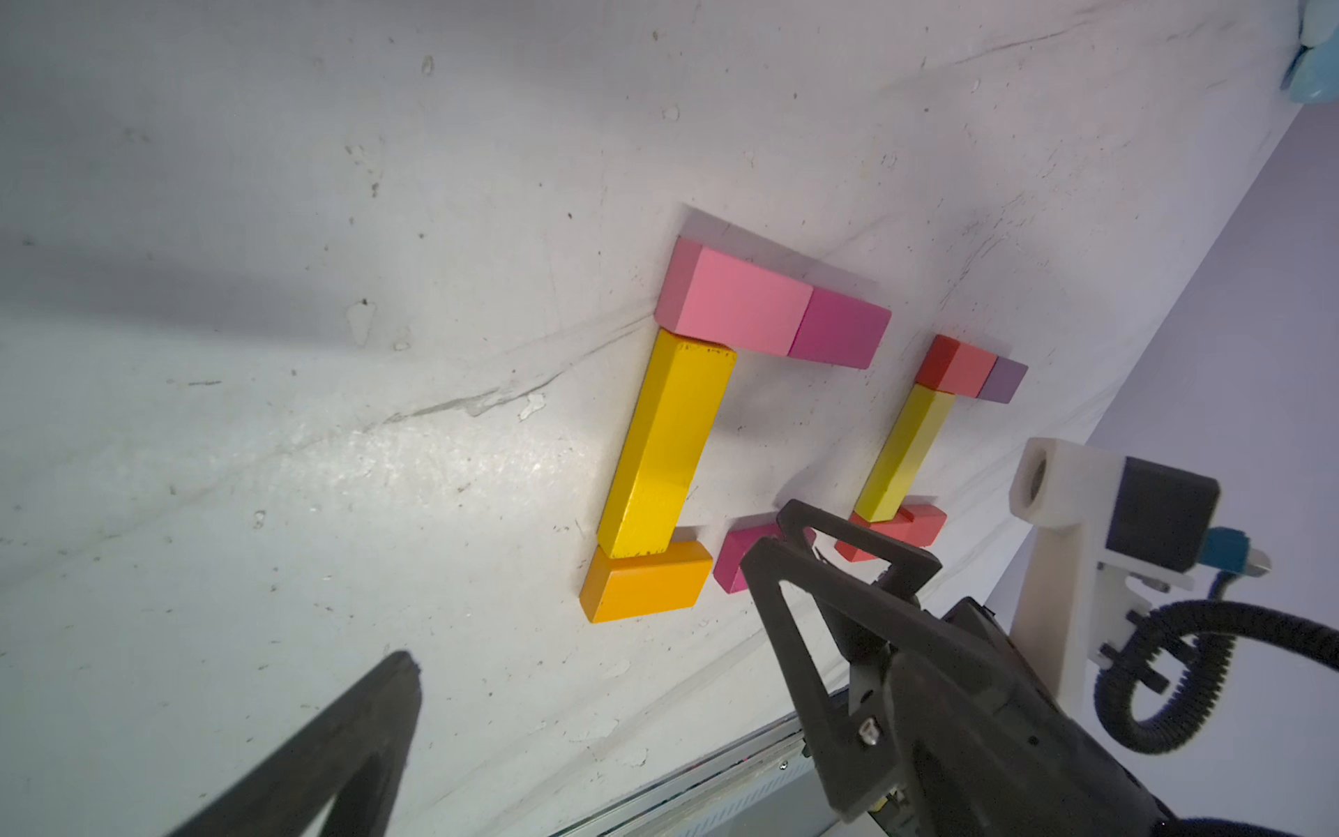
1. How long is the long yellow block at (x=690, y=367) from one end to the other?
~9.0 cm.
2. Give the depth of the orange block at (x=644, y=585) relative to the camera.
~21.2 cm.
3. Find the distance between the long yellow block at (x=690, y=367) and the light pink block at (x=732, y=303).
~2.6 cm.
